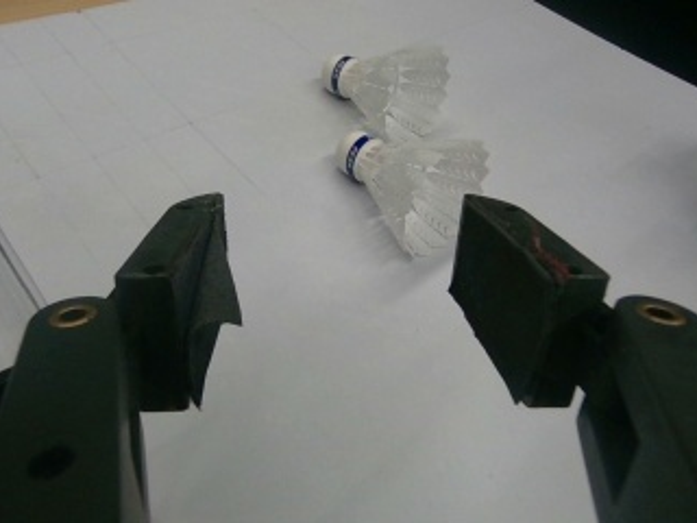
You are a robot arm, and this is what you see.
Query: Estimate depth: the spot at x=534, y=190. [cm] Leave out the unit.
Result: 30.5
Query: How far away does the spot at x=170, y=42 sit from the point where this was shot? [cm] Leave out the unit.
Result: 33.0
Query: What distance separates the spot at x=120, y=73 from the camera? [cm] Leave out the unit.
Result: 29.8
